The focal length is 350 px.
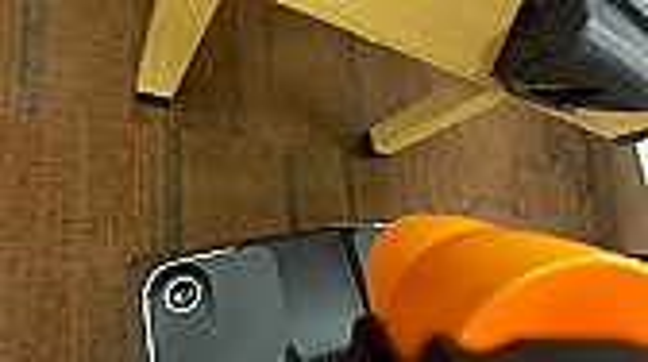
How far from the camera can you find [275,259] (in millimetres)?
652

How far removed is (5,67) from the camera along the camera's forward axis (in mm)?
738

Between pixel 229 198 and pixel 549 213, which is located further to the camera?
pixel 549 213

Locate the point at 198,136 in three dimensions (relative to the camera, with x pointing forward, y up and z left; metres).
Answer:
(0.913, 0.116, 0.327)

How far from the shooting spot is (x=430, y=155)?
4.507 ft

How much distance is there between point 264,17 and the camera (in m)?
1.121

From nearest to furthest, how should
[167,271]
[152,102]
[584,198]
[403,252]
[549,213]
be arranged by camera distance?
[403,252]
[167,271]
[152,102]
[549,213]
[584,198]

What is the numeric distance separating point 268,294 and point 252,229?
32.4 centimetres

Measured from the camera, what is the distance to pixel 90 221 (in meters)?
0.751

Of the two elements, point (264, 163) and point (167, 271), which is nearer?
point (167, 271)

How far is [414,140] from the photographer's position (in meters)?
1.064

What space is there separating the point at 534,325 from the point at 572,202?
219.8 cm

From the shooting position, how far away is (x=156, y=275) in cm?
55.3

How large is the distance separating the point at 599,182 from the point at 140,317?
250.0cm

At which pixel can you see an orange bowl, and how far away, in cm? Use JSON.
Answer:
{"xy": [503, 290], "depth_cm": 8.8}

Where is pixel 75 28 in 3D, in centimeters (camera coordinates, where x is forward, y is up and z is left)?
(82.1, 35.9, 58.4)

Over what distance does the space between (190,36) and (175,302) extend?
18.43 inches

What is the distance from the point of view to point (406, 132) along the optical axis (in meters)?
1.021
